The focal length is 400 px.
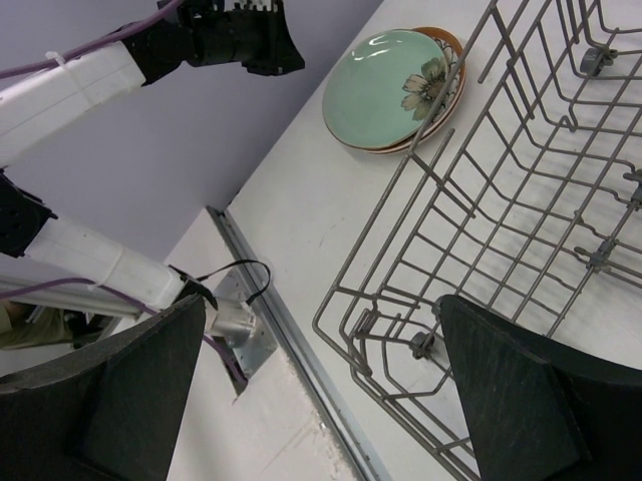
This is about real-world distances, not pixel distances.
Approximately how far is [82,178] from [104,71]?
371mm

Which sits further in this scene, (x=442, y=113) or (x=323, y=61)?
(x=323, y=61)

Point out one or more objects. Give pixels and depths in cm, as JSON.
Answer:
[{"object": "rack", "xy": [522, 200], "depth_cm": 46.6}]

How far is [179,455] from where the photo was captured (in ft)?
2.316

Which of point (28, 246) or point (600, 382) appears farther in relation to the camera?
point (28, 246)

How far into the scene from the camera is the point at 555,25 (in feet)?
1.638

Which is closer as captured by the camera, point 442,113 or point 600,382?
point 600,382

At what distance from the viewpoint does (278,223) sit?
2.363ft

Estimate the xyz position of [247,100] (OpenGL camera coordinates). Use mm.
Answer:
(-154, 278, -767)

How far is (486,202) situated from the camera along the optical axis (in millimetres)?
491

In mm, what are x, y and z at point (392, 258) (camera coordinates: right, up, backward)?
(93, -21, -551)

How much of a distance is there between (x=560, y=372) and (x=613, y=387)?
0.048 feet

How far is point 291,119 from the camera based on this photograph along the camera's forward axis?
839 millimetres

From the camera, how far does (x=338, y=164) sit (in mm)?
666

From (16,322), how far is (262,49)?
1381 millimetres

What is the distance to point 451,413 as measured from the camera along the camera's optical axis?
1.460 feet

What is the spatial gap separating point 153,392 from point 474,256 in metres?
0.442

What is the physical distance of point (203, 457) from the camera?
66.6cm
